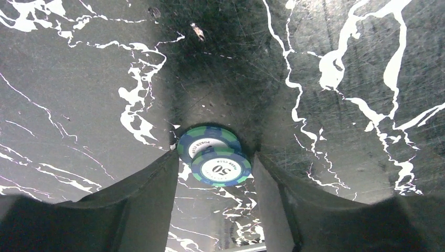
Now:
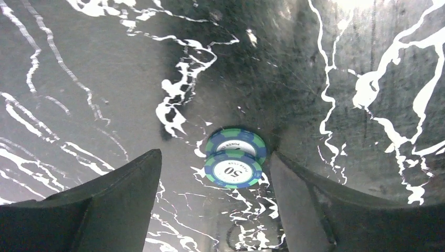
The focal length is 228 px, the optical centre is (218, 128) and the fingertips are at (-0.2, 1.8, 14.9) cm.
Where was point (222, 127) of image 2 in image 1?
[190, 128]
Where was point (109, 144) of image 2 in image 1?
[84, 160]
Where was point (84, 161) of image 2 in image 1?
[63, 179]
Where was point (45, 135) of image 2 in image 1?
[17, 160]
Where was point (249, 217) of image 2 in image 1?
[242, 213]
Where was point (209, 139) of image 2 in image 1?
[178, 141]
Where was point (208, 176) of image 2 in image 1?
[195, 175]
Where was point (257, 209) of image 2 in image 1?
[248, 204]
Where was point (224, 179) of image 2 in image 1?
[212, 178]
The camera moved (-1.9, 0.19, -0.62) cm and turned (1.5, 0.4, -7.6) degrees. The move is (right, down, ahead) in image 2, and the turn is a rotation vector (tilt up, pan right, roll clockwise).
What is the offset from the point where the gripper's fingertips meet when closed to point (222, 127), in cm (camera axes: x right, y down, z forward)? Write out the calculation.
In image 1: (190, 128)
Lens distortion: small
Without the rotation = (190, 128) rotated by (-1.5, -0.4, 7.6) degrees = (188, 130)
Disparity in x = 188 - 222 = -34 px
Pixels from centre = 188 - 218 = -30 px
Depth = (focal length * move right - pixels from centre * move ahead) / disparity = (228 * (-1.9) - (-30) * (-0.62)) / (-34) = (-433.2 - 18.6) / (-34) = -451.8 / (-34) = 13.3 cm
Right of the camera = (x - centre x) * depth / focal length = (222 - 218) * 13.3 / 228 = 0.2 cm
Down from the camera = (y - centre y) * depth / focal length = (127 - 128) * 13.3 / 228 = -0.1 cm
Offset = (right, down, depth) - fingertips = (0.2, -0.1, 13.3) - (-0.2, 1.8, 14.9) = (0.4, -1.9, -1.6) cm
Would the fingertips close on that exact spot? no
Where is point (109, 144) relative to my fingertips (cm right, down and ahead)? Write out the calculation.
In image 1: (84, 160)
Lens distortion: small
Without the rotation = (84, 160) rotated by (-1.5, -0.4, 7.6) degrees = (78, 148)
Disparity in x = 78 - 109 = -31 px
Pixels from centre = 78 - 218 = -140 px
Depth = (focal length * move right - pixels from centre * move ahead) / disparity = (228 * (-1.9) - (-140) * (-0.62)) / (-31) = (-433.2 - 86.8) / (-31) = -520 / (-31) = 16.8 cm
Right of the camera = (x - centre x) * depth / focal length = (109 - 218) * 16.8 / 228 = -8.0 cm
Down from the camera = (y - centre y) * depth / focal length = (144 - 128) * 16.8 / 228 = 1.2 cm
Offset = (right, down, depth) - fingertips = (-8.0, 1.2, 16.8) - (-0.2, 1.8, 14.9) = (-7.8, -0.6, 1.9) cm
Would the fingertips close on that exact spot? no
